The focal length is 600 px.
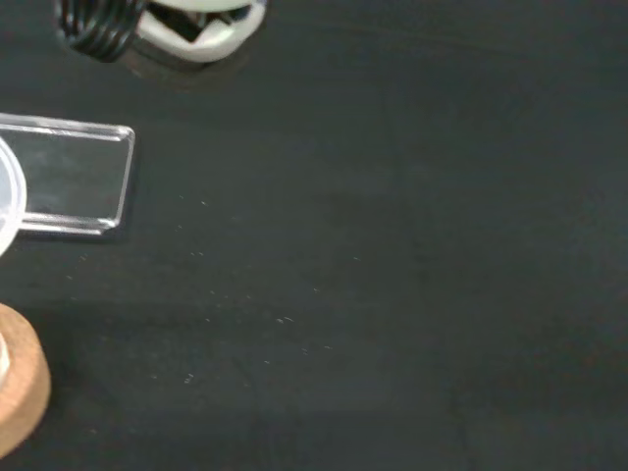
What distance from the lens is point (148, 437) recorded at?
308 mm

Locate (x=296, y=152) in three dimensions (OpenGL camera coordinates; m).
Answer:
(-0.016, 0.067, -0.474)

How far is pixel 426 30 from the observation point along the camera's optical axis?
0.645 metres

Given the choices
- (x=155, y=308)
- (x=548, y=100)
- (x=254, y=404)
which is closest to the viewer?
(x=254, y=404)

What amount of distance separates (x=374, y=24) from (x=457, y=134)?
178mm

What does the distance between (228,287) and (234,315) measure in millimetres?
21

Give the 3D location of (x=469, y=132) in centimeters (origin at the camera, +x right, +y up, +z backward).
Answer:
(13.7, 9.3, -53.9)

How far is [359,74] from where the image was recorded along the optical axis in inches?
22.25

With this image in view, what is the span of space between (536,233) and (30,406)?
36.6cm

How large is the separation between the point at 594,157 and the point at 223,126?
1.104 ft

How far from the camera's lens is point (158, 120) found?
46.5 centimetres

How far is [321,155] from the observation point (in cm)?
47.8

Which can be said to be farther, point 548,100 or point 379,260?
point 548,100

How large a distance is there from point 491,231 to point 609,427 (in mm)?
158

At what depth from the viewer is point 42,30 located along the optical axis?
50.7cm

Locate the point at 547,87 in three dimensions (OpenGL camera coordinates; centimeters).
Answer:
(23.5, 15.2, -61.8)

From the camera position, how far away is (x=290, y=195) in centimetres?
44.1

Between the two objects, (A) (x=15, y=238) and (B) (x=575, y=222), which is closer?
(A) (x=15, y=238)

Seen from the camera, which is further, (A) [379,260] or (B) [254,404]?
(A) [379,260]

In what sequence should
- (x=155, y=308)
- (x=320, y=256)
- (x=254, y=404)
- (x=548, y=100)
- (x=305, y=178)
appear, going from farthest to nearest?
1. (x=548, y=100)
2. (x=305, y=178)
3. (x=320, y=256)
4. (x=155, y=308)
5. (x=254, y=404)

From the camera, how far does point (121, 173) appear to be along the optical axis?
1.379 ft

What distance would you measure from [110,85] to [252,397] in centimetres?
28.6

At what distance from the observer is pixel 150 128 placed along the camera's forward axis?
0.458 meters
